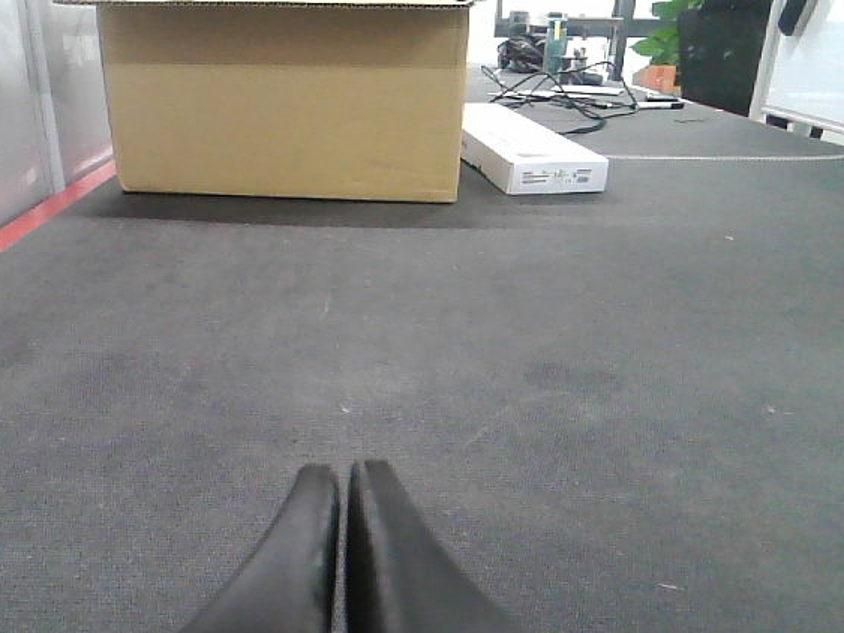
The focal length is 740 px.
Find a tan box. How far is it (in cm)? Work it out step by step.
Position in the image: (293, 98)
Endpoints: (108, 100), (462, 100)
Size in pixels = 462 - 108 = 354 px
Actual size ≈ 44.6 cm
Depth = focal length · actual size / size in pixels = 740 · 44.6 / 354 = 93.2 cm
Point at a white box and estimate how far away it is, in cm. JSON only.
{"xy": [522, 156], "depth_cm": 104.8}
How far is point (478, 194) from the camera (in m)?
1.04
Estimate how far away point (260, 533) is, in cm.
37.0
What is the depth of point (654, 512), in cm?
39.1
